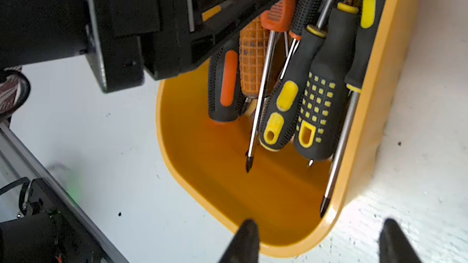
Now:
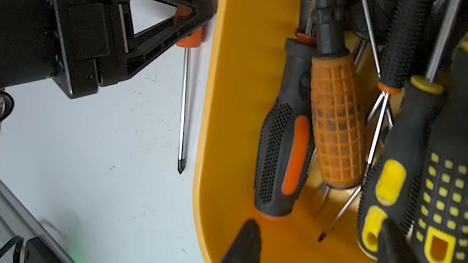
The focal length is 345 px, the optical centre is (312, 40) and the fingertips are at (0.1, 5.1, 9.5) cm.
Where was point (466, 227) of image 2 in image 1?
[323, 121]
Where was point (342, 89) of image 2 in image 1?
[255, 28]
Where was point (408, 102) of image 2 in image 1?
[304, 42]
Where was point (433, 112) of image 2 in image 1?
[317, 48]
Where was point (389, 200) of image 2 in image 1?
[285, 108]
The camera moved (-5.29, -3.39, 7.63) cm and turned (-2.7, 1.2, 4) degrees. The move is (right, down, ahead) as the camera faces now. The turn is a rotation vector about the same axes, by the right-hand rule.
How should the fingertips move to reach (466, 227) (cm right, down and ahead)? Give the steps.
Match in image 1: (323, 121)
Lens distortion: small
With the camera's turn undone = (323, 121) rotated by (2.7, -1.2, -4) degrees = (321, 103)
Disparity in x = 321 - 466 = -145 px
Pixels from centre = 321 - 312 = 9 px
Depth = (focal length * move right - pixels from centre * move ahead) / disparity = (345 * (-5.29) - 9 * 7.63) / (-145) = (-1825.05 - 68.67) / (-145) = -1893.72 / (-145) = 13.1 cm
Right of the camera ~ 5.8 cm
Down from the camera ~ 6.7 cm
Offset = (right, down, depth) - fingertips = (5.8, 6.7, 13.1) - (0.1, 5.1, 9.5) = (5.7, 1.6, 3.6) cm
Between the fingers? no
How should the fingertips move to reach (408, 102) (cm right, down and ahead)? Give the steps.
Match in image 1: (304, 42)
Lens distortion: small
With the camera's turn undone = (304, 42) rotated by (2.7, -1.2, -4) degrees = (296, 27)
Disparity in x = 296 - 408 = -112 px
Pixels from centre = 296 - 312 = -16 px
Depth = (focal length * move right - pixels from centre * move ahead) / disparity = (345 * (-5.29) - (-16) * 7.63) / (-112) = (-1825.05 - (-122.08)) / (-112) = -1702.97 / (-112) = 15.2 cm
Right of the camera ~ 4.2 cm
Down from the camera ~ 2.6 cm
Offset = (right, down, depth) - fingertips = (4.2, 2.6, 15.2) - (0.1, 5.1, 9.5) = (4.1, -2.5, 5.7) cm
Between the fingers? no
